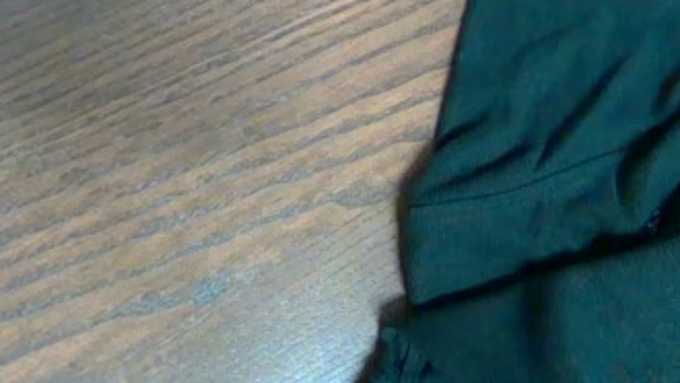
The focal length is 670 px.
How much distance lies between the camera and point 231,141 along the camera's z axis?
0.306 meters

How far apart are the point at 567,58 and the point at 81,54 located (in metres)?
0.227

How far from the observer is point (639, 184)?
0.324 meters

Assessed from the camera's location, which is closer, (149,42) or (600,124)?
(149,42)

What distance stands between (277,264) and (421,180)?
0.076 m

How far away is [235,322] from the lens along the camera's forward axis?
0.293 meters

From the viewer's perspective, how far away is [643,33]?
0.341m

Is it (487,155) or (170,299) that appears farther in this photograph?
(487,155)

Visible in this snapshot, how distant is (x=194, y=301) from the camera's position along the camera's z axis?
0.291m

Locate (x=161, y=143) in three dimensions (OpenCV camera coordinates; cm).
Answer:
(-8.1, -2.2, 30.0)

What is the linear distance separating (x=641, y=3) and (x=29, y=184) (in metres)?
0.301

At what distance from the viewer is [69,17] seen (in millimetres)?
302

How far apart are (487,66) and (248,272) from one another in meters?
0.148

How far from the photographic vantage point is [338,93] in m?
0.318

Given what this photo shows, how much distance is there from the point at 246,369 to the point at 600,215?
0.181 metres

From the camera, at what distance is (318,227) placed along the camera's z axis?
30.6 cm

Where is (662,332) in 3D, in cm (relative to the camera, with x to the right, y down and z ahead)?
(14.3, 6.3, 30.0)

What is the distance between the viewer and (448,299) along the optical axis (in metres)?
0.304

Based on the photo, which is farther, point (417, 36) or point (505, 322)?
point (417, 36)

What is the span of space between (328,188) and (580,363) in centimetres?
13.3

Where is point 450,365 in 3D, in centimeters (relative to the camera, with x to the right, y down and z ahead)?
(4.7, 7.5, 28.7)
